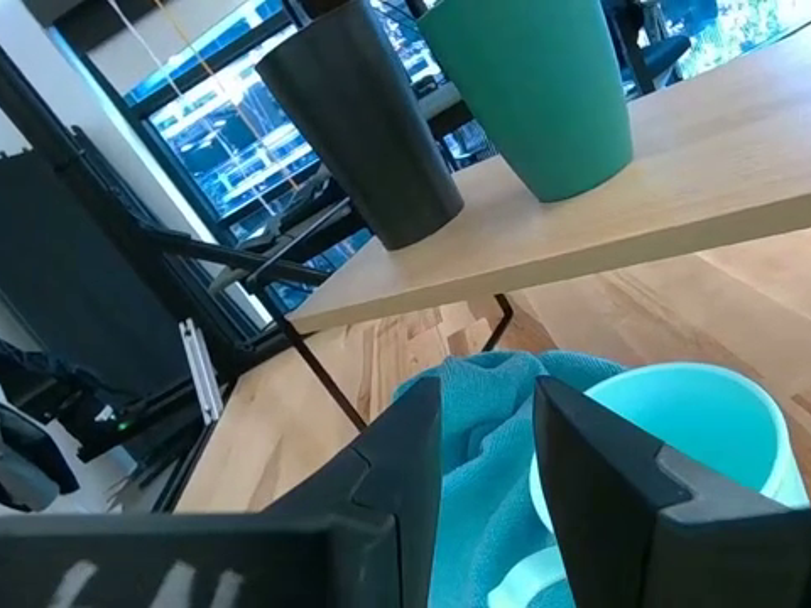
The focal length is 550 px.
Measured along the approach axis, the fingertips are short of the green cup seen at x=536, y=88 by 163 mm.
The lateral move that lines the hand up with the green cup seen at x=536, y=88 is 31 mm right.
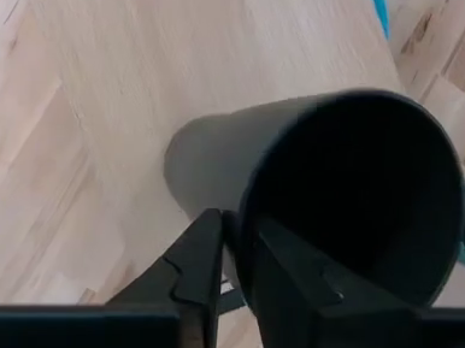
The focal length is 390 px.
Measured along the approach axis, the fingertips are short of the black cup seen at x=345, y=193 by 33 mm.
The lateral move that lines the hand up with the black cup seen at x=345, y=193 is 41 mm right.
